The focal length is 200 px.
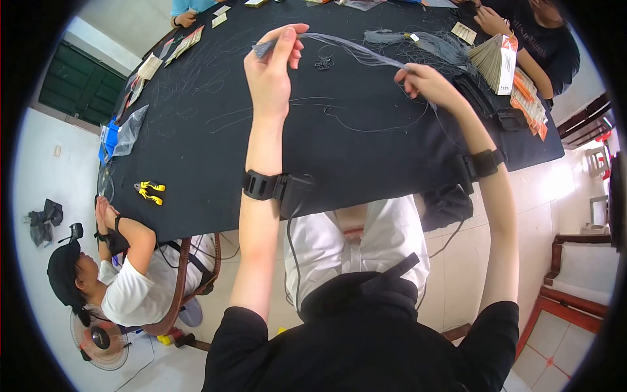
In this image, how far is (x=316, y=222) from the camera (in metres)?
0.530

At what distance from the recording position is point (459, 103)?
0.214m

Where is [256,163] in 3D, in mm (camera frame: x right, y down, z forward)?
(-77, -48, 236)

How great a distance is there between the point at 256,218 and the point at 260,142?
0.343ft

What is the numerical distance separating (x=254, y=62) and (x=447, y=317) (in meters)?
1.266

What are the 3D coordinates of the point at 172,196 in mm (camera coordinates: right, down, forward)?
(-363, -14, 398)

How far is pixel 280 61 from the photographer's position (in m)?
0.162

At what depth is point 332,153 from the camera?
0.337 metres

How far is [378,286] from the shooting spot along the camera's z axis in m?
0.384

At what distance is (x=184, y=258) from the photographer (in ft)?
1.486

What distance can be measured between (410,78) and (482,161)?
0.179 meters

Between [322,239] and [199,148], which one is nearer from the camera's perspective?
[199,148]

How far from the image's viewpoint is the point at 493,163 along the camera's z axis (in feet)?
0.659

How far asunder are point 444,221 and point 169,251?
4.143 ft

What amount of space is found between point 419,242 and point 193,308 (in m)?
1.600

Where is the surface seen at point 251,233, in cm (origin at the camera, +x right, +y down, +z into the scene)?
(-9.5, 4.4, 27.0)

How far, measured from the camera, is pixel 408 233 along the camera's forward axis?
468 mm

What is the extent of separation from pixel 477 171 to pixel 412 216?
26.5 cm

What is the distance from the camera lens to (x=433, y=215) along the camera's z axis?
904 millimetres
